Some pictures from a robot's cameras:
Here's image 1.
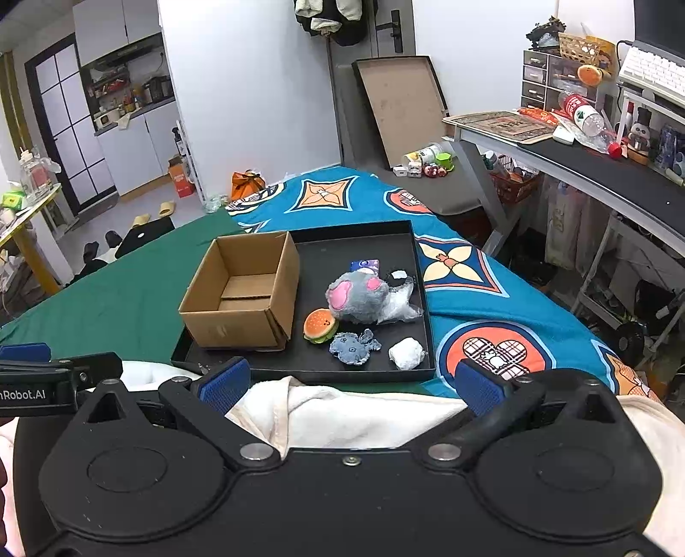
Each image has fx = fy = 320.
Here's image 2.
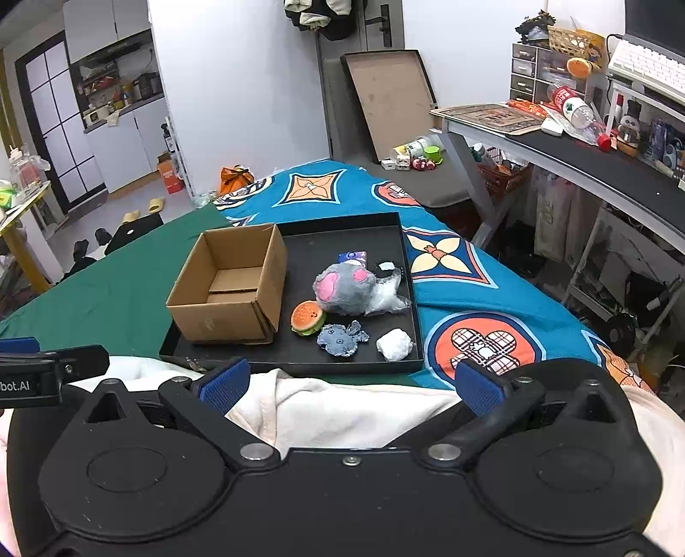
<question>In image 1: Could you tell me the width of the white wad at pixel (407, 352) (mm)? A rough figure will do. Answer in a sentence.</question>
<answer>A grasp on the white wad at pixel (407, 352) requires a jaw opening of about 43mm.</answer>
